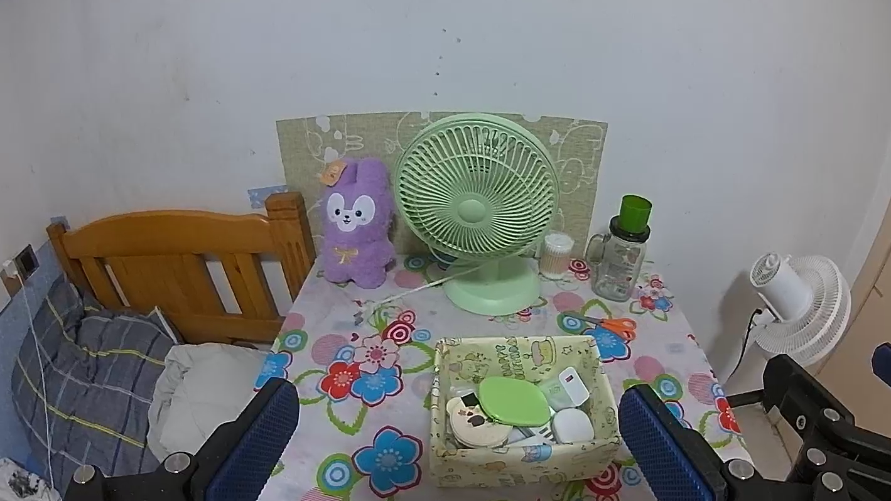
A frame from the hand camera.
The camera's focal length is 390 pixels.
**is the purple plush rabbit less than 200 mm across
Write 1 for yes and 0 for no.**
1

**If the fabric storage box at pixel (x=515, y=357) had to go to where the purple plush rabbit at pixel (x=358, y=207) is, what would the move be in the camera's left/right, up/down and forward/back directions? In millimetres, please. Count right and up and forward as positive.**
(-239, 215, 168)

